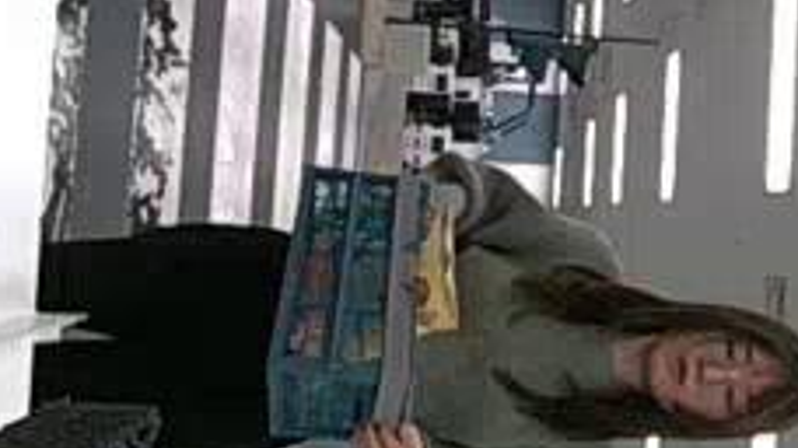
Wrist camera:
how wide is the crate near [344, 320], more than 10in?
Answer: Nope.
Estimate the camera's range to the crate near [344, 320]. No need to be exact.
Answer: 89cm.
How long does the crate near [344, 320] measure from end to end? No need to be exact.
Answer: 33cm.
